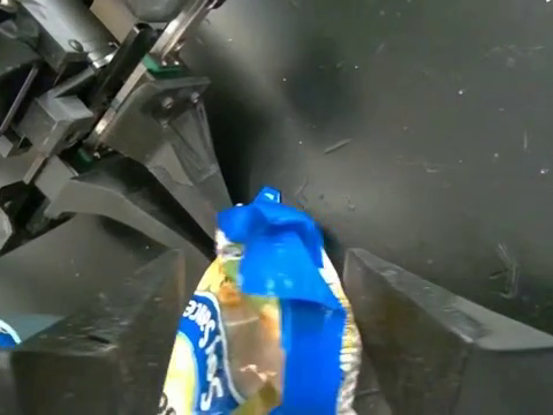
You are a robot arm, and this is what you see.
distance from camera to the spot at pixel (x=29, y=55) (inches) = 4.6
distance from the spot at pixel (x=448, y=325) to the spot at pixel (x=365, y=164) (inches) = 3.9
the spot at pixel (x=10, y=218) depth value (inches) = 6.6
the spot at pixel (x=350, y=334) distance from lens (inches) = 4.5
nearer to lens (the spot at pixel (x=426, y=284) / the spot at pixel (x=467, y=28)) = spot at pixel (x=426, y=284)
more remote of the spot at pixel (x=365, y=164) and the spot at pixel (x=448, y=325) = spot at pixel (x=365, y=164)
